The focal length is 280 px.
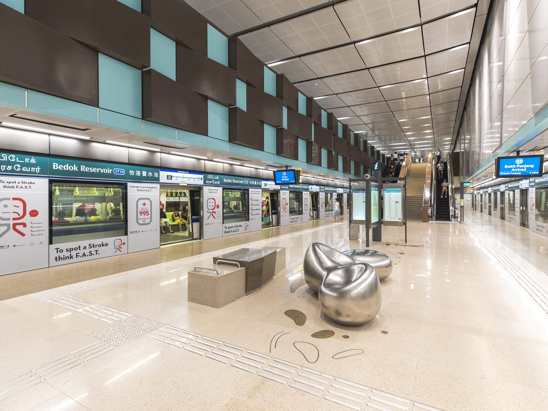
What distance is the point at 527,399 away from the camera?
2.16 metres

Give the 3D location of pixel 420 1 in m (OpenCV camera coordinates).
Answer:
(4.02, -5.58, 7.68)

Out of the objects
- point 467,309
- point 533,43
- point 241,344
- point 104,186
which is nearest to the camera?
point 241,344

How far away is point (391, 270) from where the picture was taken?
17.2 feet

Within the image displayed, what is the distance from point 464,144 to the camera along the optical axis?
19.2 meters

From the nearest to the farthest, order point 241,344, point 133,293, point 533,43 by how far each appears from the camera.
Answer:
point 241,344 < point 133,293 < point 533,43

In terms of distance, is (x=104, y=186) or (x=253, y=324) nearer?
(x=253, y=324)

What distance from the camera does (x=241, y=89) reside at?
9.54 meters

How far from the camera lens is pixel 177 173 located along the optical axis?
394 inches

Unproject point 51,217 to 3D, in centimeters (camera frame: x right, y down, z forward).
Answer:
(-519, 27, 682)

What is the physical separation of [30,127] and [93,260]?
135 inches

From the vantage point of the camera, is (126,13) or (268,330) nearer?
(268,330)

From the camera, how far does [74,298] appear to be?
4710mm

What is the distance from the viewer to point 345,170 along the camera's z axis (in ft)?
62.8

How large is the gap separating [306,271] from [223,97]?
245 inches

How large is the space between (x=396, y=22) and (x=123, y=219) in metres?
10.1

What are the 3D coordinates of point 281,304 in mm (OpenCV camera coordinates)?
(113, 1504, 4335)

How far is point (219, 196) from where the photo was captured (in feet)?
39.1

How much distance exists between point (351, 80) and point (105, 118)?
10.4 m

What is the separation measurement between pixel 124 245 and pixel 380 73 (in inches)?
460

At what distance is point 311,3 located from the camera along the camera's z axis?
25.9ft

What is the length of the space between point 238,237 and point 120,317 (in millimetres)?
8238
